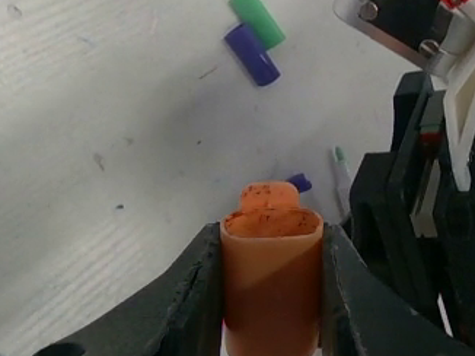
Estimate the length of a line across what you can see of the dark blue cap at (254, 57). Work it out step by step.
True size ≈ 3.0 cm
Edge pixels: (234, 28), (271, 82)
Size in the image = sqrt((271 - 234)^2 + (82 - 28)^2) = 65 px
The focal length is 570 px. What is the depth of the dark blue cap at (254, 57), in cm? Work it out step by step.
Distance from the camera = focal length * true size / size in the image = 570 * 3.0 / 65 = 26.3 cm
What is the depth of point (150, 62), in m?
0.245
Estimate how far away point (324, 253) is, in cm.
12.5
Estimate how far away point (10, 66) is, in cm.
21.1
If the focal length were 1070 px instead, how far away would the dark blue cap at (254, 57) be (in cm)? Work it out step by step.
Distance from the camera = focal length * true size / size in the image = 1070 * 3.0 / 65 = 49.4 cm
